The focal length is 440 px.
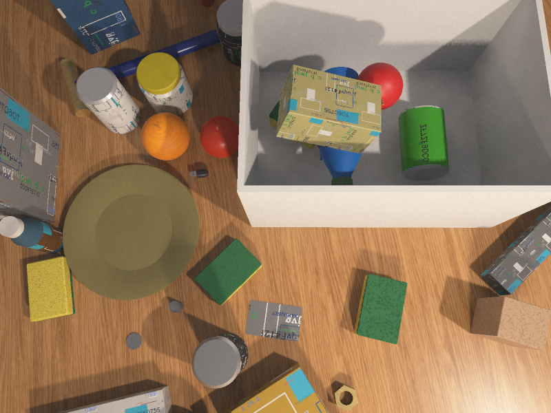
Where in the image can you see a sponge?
(229,272)

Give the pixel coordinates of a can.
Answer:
(219, 360)

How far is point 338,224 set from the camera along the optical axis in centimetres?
71.9

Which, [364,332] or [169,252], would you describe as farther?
[169,252]

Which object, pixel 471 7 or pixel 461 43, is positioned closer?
pixel 471 7

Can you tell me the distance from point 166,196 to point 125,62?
26.7cm

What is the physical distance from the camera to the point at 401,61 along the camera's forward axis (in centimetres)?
78.0

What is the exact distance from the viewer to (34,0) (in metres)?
0.87

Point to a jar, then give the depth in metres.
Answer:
(164, 83), 0.714 metres

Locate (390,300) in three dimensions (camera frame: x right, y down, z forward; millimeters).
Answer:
(177, 145, 681)

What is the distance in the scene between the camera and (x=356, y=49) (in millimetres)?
745

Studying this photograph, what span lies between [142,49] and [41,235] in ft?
1.29

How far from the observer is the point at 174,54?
2.667ft

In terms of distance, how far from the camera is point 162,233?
2.457 ft

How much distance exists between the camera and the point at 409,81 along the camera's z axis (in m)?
0.80

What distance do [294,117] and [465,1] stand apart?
1.062ft

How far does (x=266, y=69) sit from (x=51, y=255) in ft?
1.64

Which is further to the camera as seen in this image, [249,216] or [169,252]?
[169,252]

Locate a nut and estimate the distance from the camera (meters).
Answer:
(350, 403), 0.666 meters

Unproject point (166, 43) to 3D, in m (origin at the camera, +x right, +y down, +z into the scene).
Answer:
(-0.208, -0.311, 0.841)

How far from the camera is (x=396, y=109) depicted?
79.1 centimetres
